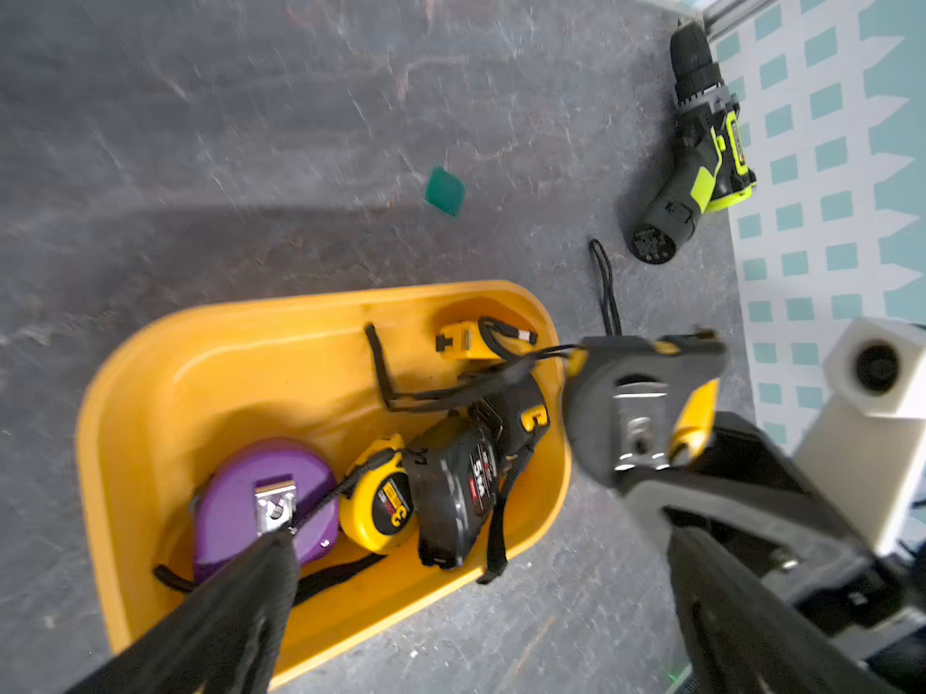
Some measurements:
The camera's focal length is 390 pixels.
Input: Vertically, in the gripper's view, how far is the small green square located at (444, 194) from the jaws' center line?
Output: It's 46 mm up.
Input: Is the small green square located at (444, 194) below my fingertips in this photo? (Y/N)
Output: N.
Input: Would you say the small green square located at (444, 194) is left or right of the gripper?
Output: From what I can see, left.
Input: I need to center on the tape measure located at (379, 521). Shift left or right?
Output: It's left for the tape measure located at (379, 521).
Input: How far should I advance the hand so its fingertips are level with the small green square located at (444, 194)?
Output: The small green square located at (444, 194): 253 mm.
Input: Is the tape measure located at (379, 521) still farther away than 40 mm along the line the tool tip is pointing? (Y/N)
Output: Y.
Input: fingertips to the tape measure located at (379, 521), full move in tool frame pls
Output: It's 55 mm left, 106 mm down and 97 mm forward.
